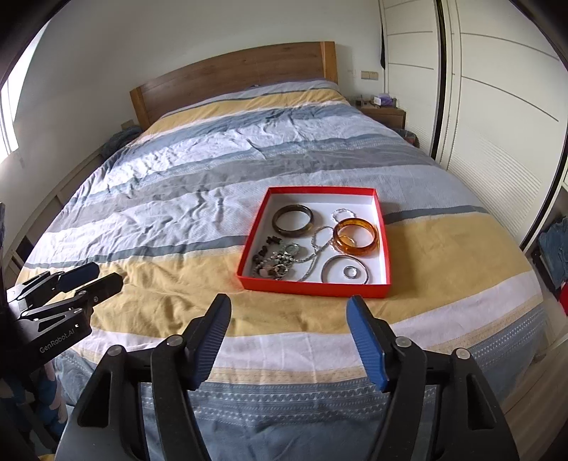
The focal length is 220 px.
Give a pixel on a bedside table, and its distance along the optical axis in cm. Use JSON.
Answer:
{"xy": [385, 114], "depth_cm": 140.6}

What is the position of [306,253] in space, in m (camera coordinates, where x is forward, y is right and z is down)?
(0.344, 0.028, 0.018)

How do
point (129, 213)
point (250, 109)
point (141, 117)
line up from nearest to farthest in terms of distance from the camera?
point (129, 213) → point (250, 109) → point (141, 117)

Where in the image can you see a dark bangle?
(293, 219)

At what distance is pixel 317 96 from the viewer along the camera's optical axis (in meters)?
1.218

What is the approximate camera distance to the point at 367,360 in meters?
0.078

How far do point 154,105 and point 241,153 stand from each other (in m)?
1.617

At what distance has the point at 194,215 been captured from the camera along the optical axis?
45.1 cm

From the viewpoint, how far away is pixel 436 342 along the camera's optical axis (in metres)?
0.203

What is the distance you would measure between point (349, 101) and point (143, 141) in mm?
1675

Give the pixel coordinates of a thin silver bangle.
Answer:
[346,273]

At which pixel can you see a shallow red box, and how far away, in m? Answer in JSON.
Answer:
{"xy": [312, 289], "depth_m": 0.275}

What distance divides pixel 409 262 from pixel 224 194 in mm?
408

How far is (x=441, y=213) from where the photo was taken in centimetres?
35.7

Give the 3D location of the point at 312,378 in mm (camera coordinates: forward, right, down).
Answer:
(202, 25, 147)

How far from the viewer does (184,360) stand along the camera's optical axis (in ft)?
0.212

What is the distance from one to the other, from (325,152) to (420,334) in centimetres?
53.0

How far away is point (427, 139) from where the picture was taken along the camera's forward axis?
122.9cm

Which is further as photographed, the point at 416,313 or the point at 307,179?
the point at 307,179

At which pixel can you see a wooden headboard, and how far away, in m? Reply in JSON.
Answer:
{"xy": [234, 75], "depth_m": 1.373}

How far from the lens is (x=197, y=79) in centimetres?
134.8

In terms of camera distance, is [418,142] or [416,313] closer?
[416,313]

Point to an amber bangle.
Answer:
(356, 237)
